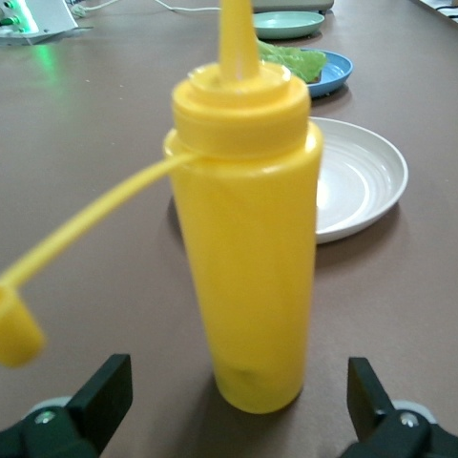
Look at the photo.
Work out how far left or right the yellow squeeze bottle at (244, 197) is from the claw.
Answer: Probably 0.4 cm right.
Should the TCP slide left or right to align with the crinkled green lettuce leaf at (304, 62)?
Answer: Right, as far as I can tell.
Along the gripper's pointing direction, how far is the fingertip plane from the crinkled green lettuce leaf at (304, 62)?
Answer: Around 36.8 cm to go.
